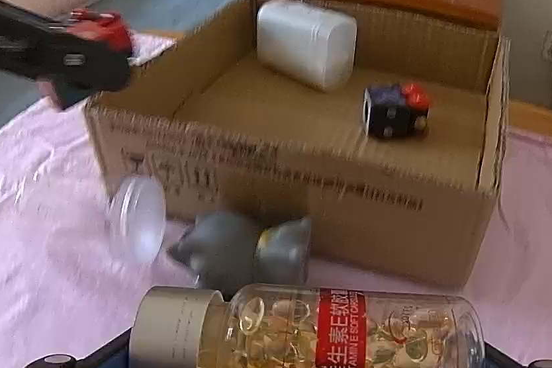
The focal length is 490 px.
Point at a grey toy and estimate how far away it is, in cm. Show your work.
Position in the image: (230, 250)
Edges: (169, 249), (307, 262)
Apparent size = √((307 - 169)² + (262 - 249)²) = 139 px
Actual size ≈ 7.2 cm
Distance = focal length · actual size / apparent size = 490 · 7.2 / 139 = 25.4 cm
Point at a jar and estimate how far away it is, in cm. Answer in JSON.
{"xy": [293, 367], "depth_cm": 10.2}
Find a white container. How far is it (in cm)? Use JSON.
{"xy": [308, 44], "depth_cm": 40.1}
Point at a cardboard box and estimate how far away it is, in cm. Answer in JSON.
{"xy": [271, 145], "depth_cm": 25.1}
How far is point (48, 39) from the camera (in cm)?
13.7
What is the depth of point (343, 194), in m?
0.26
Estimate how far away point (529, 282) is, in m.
0.29
